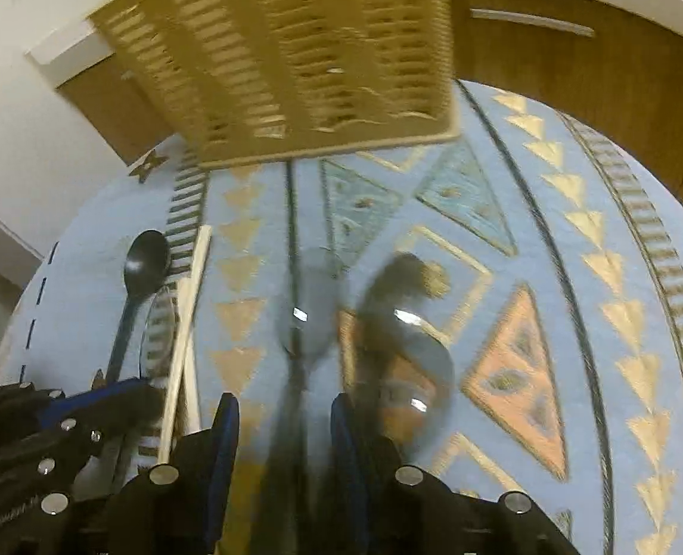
Checking: how far is the surface at (4, 472) from the surface at (442, 403) (inches)? Just the number. -> 6.9
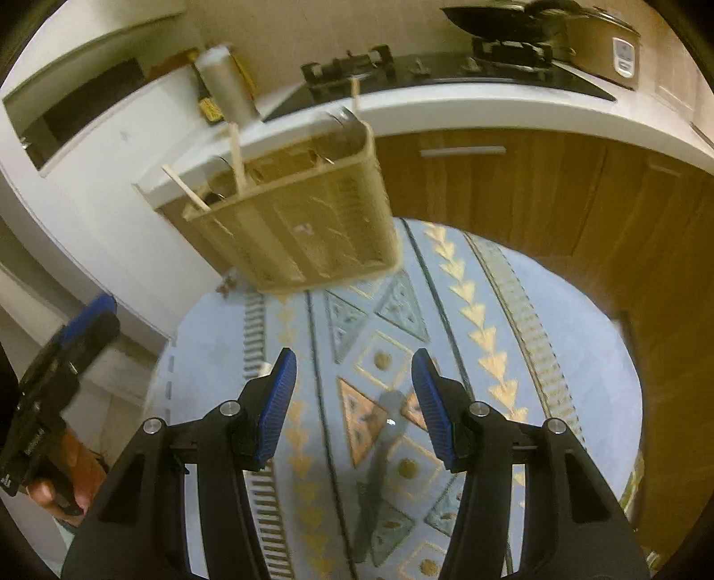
Checking: how far is the surface at (358, 433) from the surface at (200, 336) (inches)? Just the number. -> 10.2
